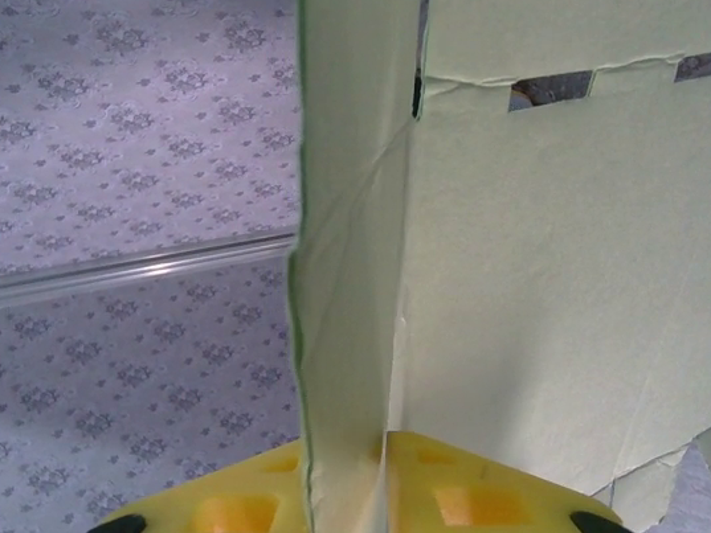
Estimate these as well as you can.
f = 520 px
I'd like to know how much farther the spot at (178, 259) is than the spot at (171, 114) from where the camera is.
26 cm
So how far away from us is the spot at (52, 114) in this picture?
58 cm
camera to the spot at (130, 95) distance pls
60 cm
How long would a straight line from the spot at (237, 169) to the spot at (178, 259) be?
22 cm
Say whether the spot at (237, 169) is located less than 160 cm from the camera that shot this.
yes
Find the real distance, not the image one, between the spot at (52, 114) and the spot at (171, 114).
13 cm
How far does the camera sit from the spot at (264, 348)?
87 cm
